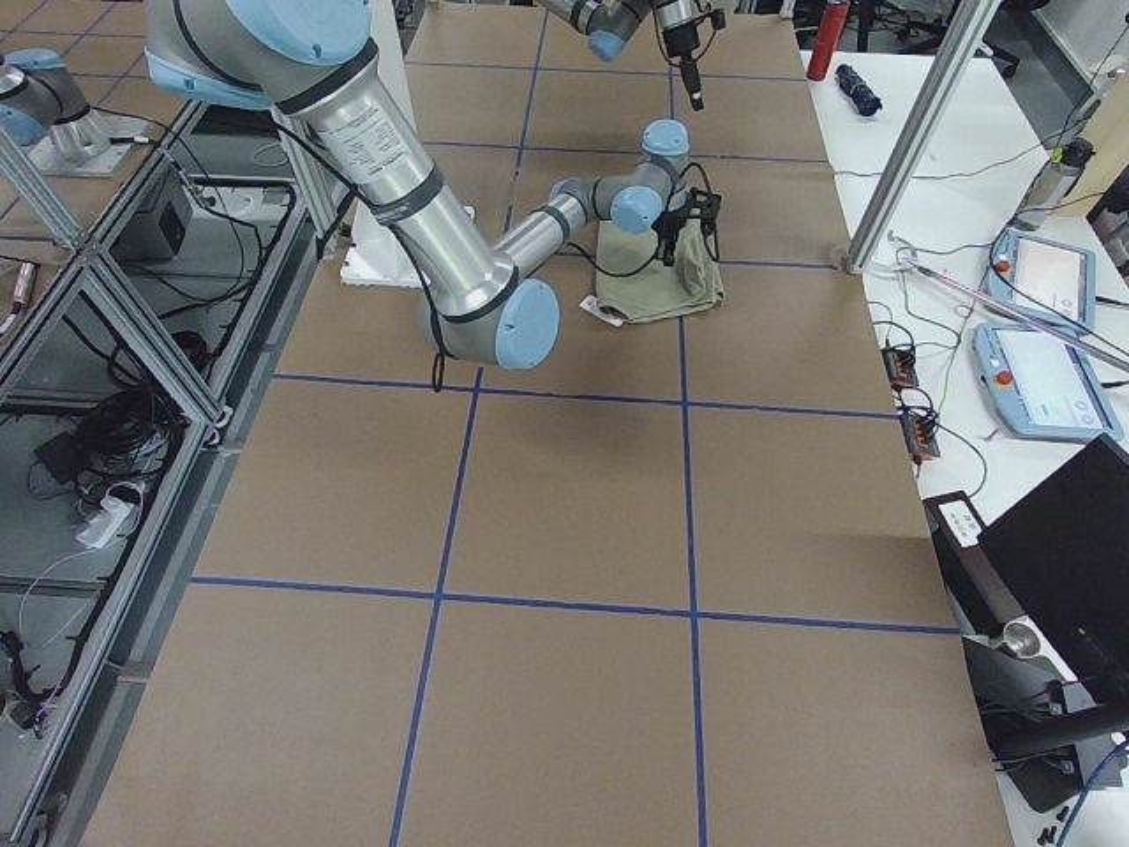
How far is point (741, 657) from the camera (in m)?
0.970
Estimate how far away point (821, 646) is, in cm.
98.1
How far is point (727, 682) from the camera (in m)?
0.951
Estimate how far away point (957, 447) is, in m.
1.304
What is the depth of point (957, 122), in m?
1.964
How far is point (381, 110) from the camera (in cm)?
64.6
